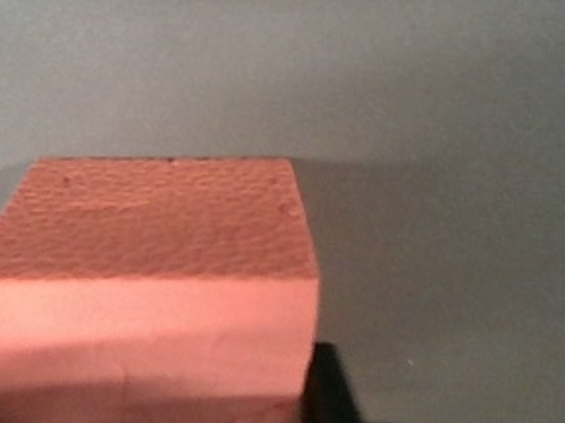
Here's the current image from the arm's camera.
Point <44, 140> and the orange block at <138, 316> are 0.07 m apart.
The photo places point <44, 132> at a depth of 0.17 m.
In this image, the depth of the orange block at <138, 316> is roughly 0.12 m.
Looking through the camera, point <324, 398> is about 0.14 m away.
The camera is separated from point <10, 143> by 0.17 m.
From the viewpoint of this photo, point <34, 112> is 0.17 m away.
Comparing point <275, 173> with point <503, 359>, the nearer to the camera is point <275, 173>.
Straight-line distance, point <44, 132> to point <324, 398>: 0.09 m.
